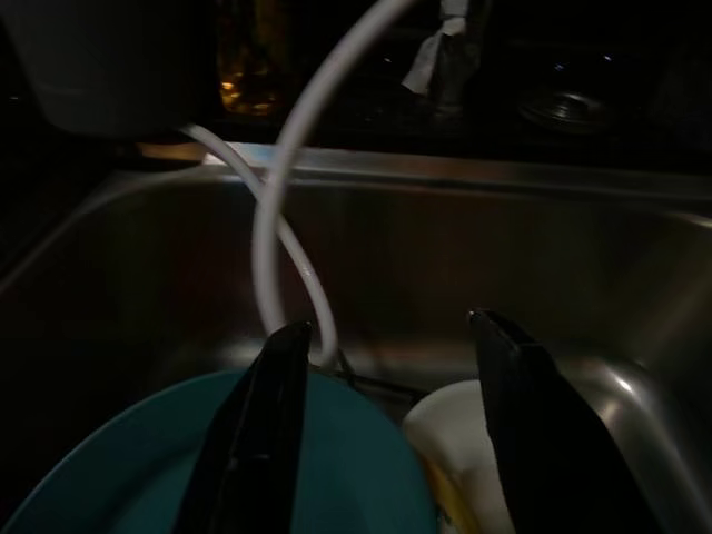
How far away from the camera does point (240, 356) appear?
1.324 ft

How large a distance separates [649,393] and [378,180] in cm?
28.9

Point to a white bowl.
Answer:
(455,428)

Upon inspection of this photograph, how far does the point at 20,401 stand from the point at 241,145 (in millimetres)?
207

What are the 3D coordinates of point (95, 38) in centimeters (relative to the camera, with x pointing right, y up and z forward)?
(-15.2, 12.7, 26.6)

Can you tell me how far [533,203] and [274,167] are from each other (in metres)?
0.214

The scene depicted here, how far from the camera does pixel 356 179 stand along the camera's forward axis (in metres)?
0.330

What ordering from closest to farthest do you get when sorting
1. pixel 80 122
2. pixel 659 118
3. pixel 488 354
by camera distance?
pixel 488 354 → pixel 80 122 → pixel 659 118

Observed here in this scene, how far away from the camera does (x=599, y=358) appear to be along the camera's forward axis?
401 mm

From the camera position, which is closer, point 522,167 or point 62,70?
point 62,70

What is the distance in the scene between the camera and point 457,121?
34.8cm

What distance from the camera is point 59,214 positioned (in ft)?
0.907

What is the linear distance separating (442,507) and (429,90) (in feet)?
0.949

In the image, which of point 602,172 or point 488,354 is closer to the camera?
point 488,354

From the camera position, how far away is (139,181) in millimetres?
321

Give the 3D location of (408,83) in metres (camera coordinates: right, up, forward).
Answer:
(0.043, 0.127, 0.335)

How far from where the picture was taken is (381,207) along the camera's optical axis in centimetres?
33.8

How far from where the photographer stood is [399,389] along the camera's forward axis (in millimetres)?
421
